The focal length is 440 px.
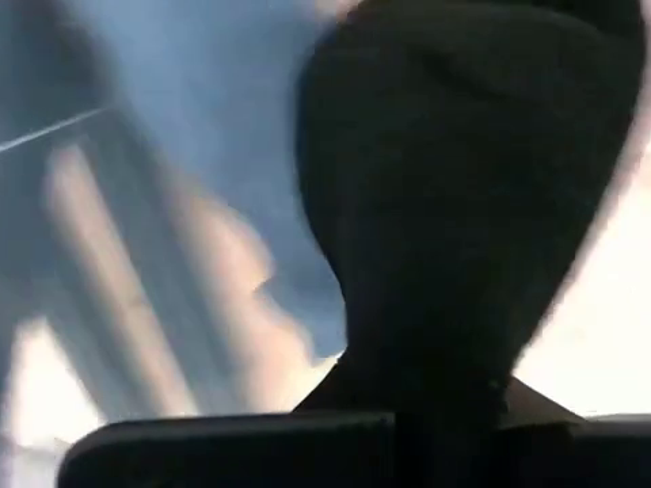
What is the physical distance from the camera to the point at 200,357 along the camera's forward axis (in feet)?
0.874

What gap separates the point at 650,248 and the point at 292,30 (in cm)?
17.1

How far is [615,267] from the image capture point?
6.98 inches

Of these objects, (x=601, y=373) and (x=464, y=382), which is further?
(x=601, y=373)

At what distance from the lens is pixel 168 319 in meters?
0.259

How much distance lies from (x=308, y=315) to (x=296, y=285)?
19 millimetres

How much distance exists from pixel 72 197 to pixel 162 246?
0.172ft

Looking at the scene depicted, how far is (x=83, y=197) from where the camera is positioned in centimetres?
23.7

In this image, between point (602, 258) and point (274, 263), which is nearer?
point (602, 258)

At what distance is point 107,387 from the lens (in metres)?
0.296

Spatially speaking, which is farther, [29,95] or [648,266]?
[29,95]

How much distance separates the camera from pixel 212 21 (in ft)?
0.593

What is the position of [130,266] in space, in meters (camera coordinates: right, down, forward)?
(-0.106, 0.012, 0.249)

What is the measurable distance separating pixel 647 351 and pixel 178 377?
258 mm

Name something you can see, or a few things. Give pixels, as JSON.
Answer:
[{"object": "dark mass", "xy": [468, 204]}]

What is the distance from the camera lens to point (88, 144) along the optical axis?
0.728ft

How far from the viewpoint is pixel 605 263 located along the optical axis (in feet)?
0.581

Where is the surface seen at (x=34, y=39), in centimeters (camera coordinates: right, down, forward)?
(-12.7, -9.0, 20.3)
